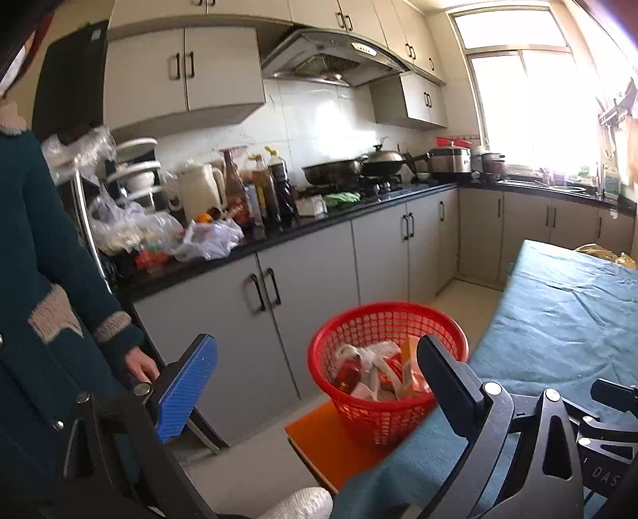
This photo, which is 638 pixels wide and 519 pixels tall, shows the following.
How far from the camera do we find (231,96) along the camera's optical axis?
737 millimetres

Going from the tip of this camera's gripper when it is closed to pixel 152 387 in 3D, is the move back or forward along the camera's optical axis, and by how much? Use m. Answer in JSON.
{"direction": "back", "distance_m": 0.066}

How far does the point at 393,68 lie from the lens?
1046 mm

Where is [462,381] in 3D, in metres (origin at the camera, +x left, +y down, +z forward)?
(-0.051, 0.041, 0.069)

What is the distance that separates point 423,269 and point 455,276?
622 millimetres

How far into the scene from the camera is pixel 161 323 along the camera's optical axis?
1.848 ft

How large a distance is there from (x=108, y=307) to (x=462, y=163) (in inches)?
77.88

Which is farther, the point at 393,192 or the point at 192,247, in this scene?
the point at 393,192

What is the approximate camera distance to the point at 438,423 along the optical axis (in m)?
0.17

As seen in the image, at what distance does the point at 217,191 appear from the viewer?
2.768ft

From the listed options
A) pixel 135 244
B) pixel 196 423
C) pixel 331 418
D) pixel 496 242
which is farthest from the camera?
pixel 496 242

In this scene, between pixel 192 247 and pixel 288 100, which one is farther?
pixel 288 100

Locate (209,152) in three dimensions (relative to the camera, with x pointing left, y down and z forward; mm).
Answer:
(518, -540, 1007)

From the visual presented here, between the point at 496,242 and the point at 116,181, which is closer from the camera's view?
the point at 116,181

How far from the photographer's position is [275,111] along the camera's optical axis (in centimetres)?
115.6

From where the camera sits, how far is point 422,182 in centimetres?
152.2

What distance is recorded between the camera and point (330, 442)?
328 mm

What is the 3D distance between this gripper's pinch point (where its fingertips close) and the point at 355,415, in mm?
193

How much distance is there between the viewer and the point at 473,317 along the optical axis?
50.98 inches

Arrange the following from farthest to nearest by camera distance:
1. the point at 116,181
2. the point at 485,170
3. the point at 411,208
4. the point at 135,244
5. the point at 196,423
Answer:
1. the point at 485,170
2. the point at 411,208
3. the point at 196,423
4. the point at 116,181
5. the point at 135,244

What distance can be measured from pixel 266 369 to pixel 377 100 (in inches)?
74.56

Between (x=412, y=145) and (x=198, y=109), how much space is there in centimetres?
190.6

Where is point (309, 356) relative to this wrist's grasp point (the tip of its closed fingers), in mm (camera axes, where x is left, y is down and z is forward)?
(10, 81, 167)

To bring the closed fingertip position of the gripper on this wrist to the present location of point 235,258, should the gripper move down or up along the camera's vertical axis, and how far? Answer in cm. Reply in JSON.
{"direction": "up", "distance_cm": 5.5}

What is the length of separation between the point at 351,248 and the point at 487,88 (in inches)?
83.97

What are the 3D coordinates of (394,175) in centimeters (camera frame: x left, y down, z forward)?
(-47.2, -54.5, 137.4)

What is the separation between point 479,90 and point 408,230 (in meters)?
1.78
